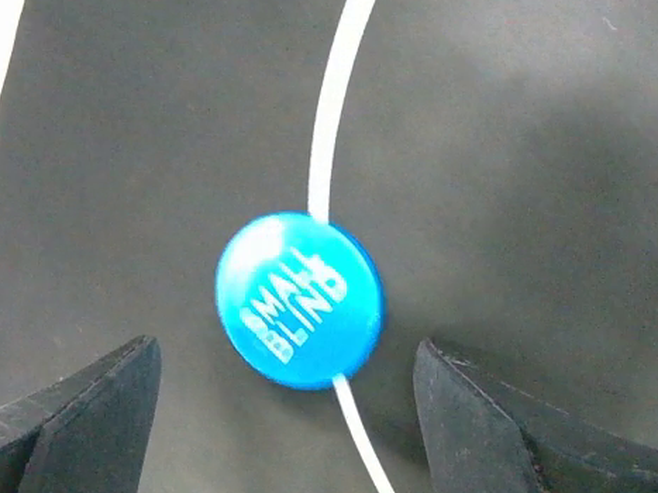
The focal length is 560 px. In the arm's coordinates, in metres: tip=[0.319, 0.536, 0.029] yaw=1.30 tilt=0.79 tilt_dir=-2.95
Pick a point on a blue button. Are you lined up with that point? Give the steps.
Blue button: pixel (299, 290)
Spot straight below the gripper: (302, 341)
Offset right in the picture ≈ -0.001 m
Offset up in the picture ≈ 0.014 m
Picture right, in the arm's axes = (cos(yaw), sin(yaw)) = (cos(1.30), sin(1.30)) = (0.267, 0.964)
Picture up, in the arm's axes = (-sin(yaw), cos(yaw)) = (-0.964, 0.267)
Move = offset right · picture right + offset up · picture up = -0.001 · (0.267, 0.964) + 0.014 · (-0.964, 0.267) = (-0.014, 0.003) m
Goal = tip + move = (0.319, 0.536) + (-0.014, 0.003) = (0.305, 0.539) m
Distance to move = √((-0.014)² + 0.003²) = 0.014 m
Lined up (within 0.02 m)? 0.014 < 0.02, so yes
